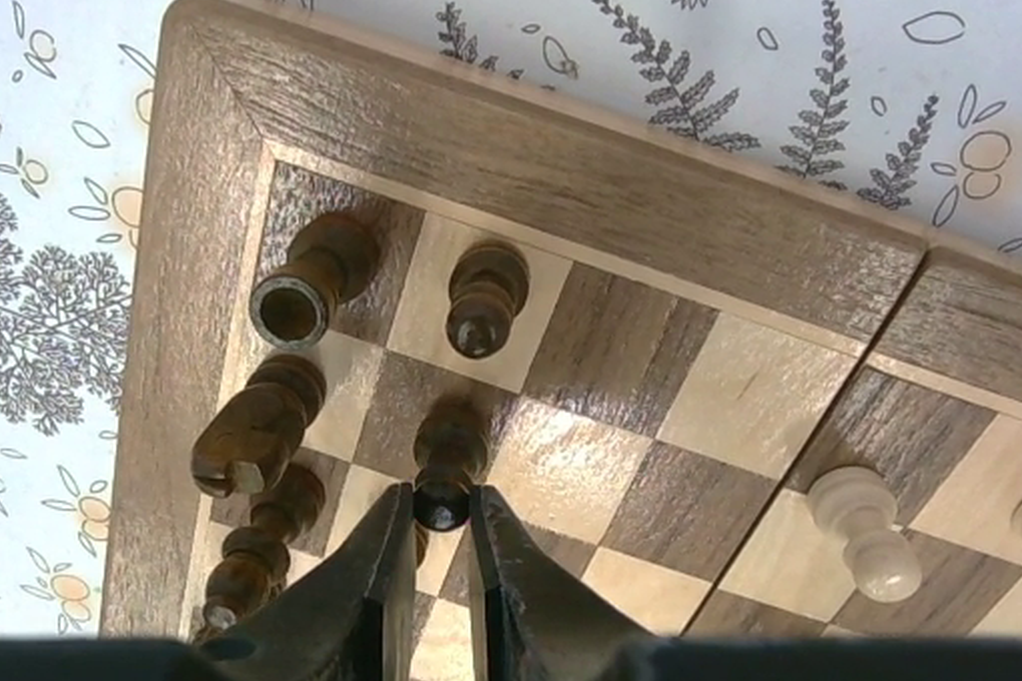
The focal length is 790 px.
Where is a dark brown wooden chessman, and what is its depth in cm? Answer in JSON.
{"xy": [249, 441], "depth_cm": 14.3}
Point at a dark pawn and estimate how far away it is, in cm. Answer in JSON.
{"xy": [489, 277], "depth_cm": 14.0}
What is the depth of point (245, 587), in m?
0.153
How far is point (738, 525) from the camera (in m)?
0.172
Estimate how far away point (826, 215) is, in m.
0.139
